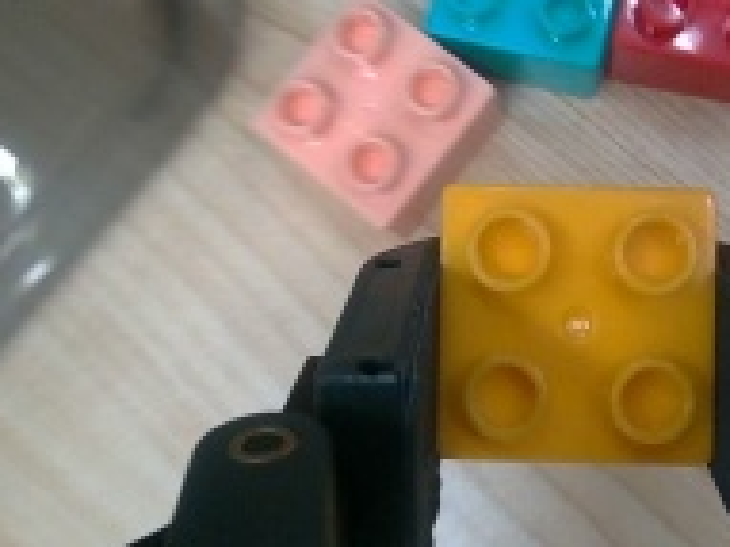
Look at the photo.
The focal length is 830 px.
the yellow brick @ (579, 323) observed depth: 0.103 m
measured depth of the pink brick @ (376, 109): 0.147 m
camera-nearest of the spot at (380, 342) and the spot at (315, 323): the spot at (380, 342)
d(the yellow brick @ (579, 323), the pink brick @ (376, 109)): 0.061 m
less depth (the spot at (670, 59) vs the spot at (410, 277)): the spot at (410, 277)
